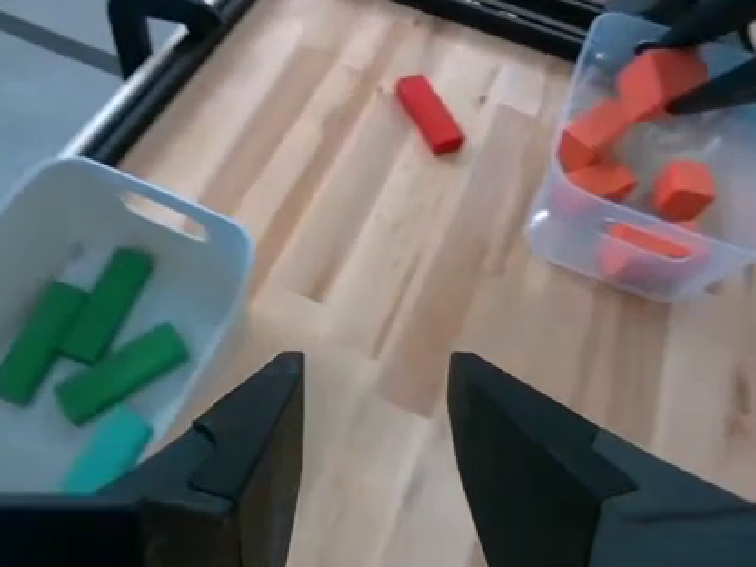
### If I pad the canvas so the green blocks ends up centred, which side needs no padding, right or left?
right

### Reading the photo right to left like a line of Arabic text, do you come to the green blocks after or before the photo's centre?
after

